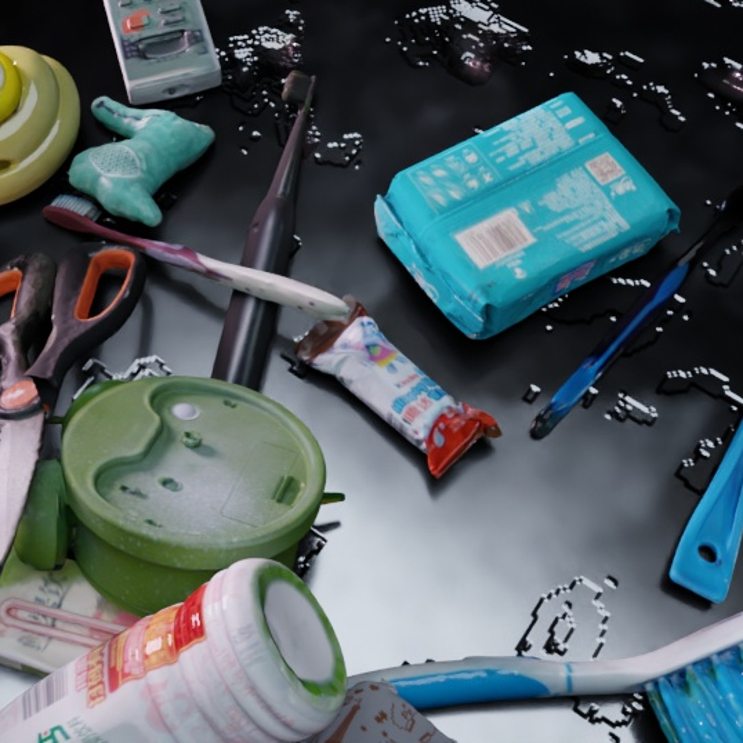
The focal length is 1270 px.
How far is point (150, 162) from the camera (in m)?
0.68
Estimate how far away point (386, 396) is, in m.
0.61
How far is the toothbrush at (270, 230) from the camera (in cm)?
67.0
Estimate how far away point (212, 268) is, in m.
0.65
